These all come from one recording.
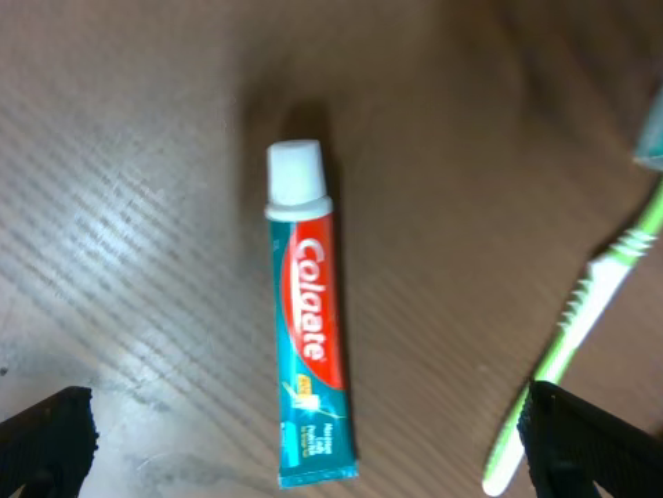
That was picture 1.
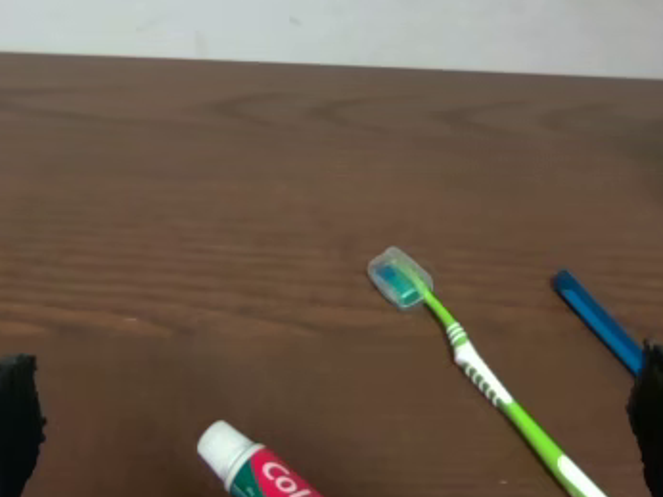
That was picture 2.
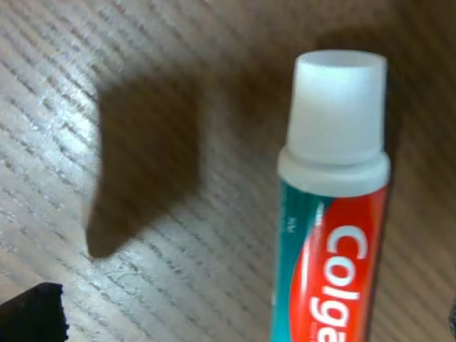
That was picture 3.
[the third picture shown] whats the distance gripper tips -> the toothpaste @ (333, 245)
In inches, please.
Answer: 1 inch
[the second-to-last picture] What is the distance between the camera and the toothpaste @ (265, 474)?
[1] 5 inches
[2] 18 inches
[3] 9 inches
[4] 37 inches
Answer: 3
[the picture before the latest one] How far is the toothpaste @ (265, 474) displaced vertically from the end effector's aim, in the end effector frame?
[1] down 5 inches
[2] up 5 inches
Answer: 1
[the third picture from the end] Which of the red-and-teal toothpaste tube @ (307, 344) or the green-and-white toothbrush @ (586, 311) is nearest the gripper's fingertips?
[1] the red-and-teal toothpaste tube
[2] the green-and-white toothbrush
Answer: 1
